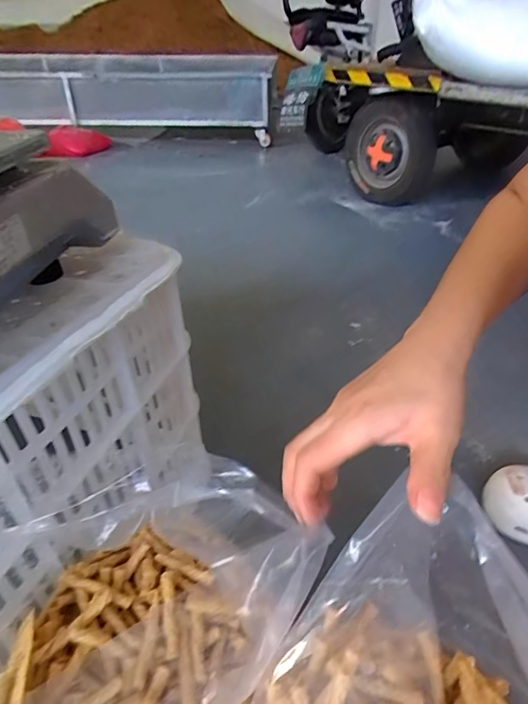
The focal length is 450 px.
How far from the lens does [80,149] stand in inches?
91.87

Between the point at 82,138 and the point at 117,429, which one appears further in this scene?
the point at 82,138

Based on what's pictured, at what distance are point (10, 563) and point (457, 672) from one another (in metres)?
0.29

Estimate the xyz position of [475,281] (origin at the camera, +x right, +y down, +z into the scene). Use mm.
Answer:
(152, -50, 319)

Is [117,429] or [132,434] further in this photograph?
[132,434]

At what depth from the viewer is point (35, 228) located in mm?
305

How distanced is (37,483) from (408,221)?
4.881 feet

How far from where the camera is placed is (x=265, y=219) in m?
1.56

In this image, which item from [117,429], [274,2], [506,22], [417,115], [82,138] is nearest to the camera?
[117,429]

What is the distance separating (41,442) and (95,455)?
56 mm

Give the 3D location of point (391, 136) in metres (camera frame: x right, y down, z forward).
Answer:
(0.426, -0.715, 1.501)

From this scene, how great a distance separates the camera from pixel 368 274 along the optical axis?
1.17 meters

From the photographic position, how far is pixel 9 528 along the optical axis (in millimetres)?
294

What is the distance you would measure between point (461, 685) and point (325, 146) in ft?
8.21

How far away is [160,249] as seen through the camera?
17.89 inches

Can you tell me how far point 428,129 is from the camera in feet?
4.60

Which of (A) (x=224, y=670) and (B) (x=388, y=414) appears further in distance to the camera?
(A) (x=224, y=670)

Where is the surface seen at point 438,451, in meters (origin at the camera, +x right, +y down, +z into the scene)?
(0.097, 0.055, 0.244)

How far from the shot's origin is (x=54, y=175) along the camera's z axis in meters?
0.33

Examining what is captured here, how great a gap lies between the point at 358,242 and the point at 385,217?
297mm

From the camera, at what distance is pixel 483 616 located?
0.893ft

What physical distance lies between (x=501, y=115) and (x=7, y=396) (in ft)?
7.50

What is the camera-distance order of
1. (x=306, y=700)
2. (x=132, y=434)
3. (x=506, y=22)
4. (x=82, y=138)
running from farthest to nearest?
(x=82, y=138) → (x=506, y=22) → (x=132, y=434) → (x=306, y=700)
